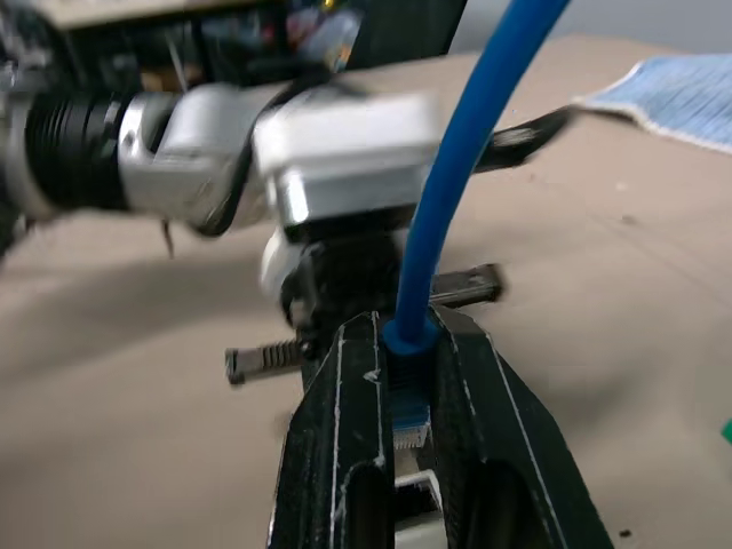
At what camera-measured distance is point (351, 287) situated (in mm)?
141

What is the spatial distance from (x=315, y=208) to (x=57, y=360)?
0.178 m

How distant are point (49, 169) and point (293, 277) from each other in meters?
0.135

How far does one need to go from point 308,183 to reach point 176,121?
0.338 feet

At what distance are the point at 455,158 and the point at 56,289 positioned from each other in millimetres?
290

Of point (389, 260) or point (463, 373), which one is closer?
point (463, 373)

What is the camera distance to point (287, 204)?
132 millimetres

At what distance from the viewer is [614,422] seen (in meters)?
0.175

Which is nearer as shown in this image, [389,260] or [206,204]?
[389,260]

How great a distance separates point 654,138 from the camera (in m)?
0.392

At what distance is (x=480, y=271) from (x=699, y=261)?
157mm

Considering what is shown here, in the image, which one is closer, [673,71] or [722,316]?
[722,316]

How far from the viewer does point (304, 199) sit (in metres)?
0.130

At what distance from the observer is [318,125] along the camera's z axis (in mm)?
126

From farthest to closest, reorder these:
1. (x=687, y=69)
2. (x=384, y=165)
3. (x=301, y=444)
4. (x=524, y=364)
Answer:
1. (x=687, y=69)
2. (x=524, y=364)
3. (x=384, y=165)
4. (x=301, y=444)

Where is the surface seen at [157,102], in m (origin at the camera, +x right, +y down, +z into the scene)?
(-0.092, -0.078, 0.203)

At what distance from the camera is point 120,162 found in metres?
0.199

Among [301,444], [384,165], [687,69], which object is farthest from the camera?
[687,69]

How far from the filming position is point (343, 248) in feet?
0.450

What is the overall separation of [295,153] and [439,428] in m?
0.085

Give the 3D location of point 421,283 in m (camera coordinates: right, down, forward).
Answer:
(0.010, 0.001, 0.074)

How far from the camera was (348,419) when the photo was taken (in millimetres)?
63

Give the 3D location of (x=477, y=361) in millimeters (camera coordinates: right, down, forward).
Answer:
(19, 14, 71)
